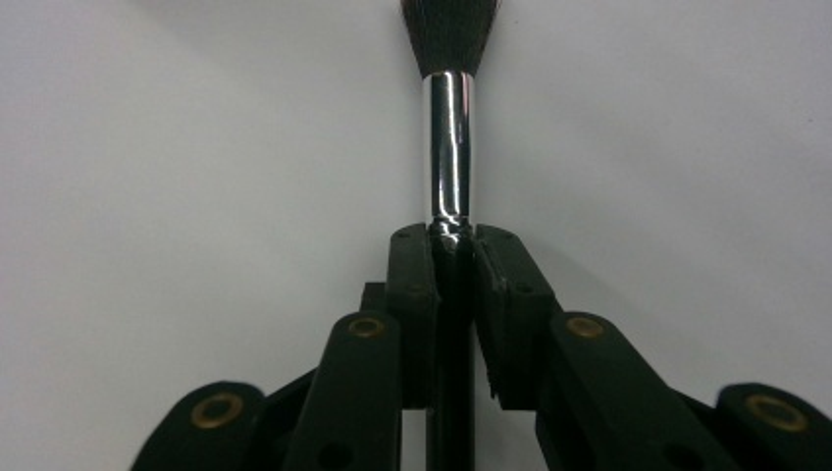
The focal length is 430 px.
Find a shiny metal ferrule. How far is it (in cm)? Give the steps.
Position in the image: (446, 85)
Endpoints: (448, 71), (448, 230)
Span in the image = 230 - 71 = 159 px
Real span ~ 3.3 cm
Depth = focal length * real span / span in the image = 430 * 3.3 / 159 = 8.9 cm
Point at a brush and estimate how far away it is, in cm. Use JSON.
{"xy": [448, 24], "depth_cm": 8.8}
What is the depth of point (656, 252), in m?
0.12
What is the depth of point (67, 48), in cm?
12.2
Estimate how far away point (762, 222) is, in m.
0.12
